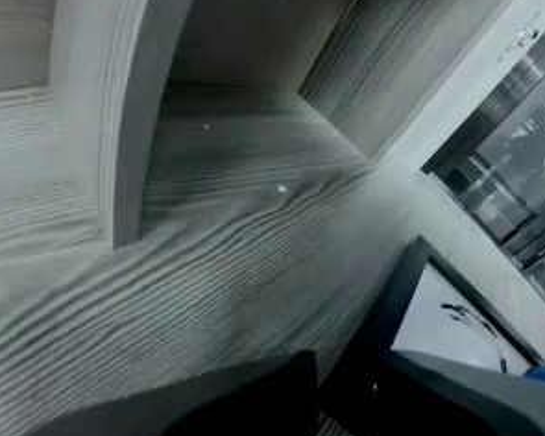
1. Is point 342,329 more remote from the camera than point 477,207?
no
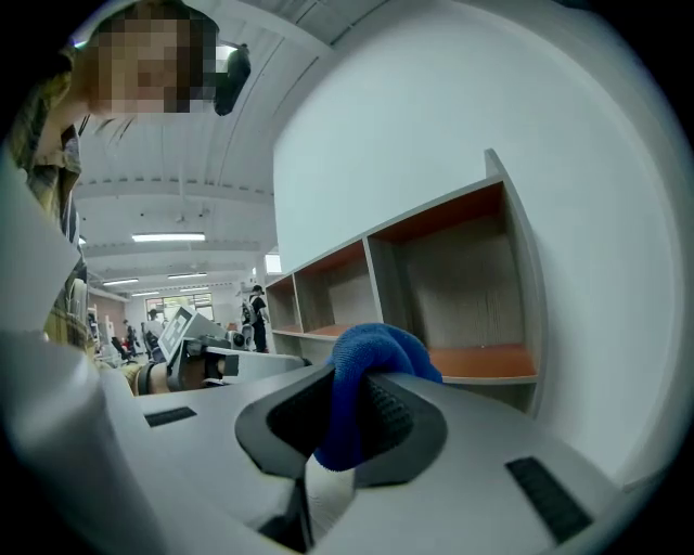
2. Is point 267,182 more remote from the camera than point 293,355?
yes
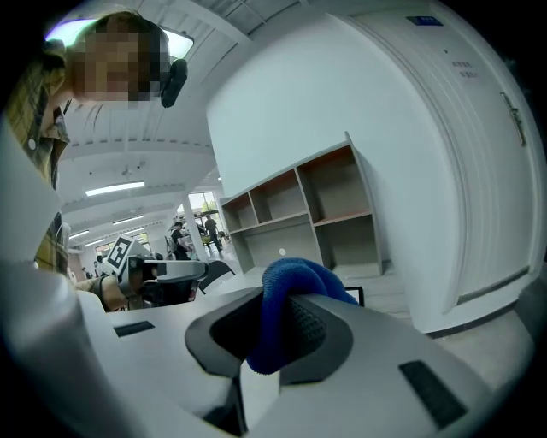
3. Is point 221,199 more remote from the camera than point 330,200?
yes
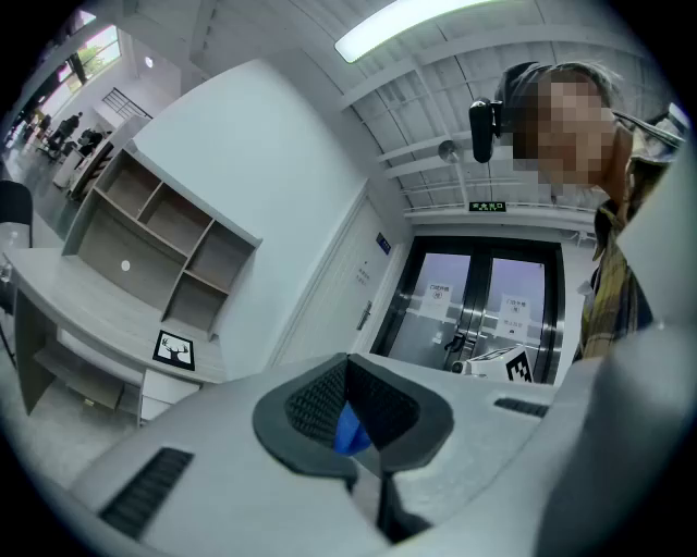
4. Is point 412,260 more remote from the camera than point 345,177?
yes
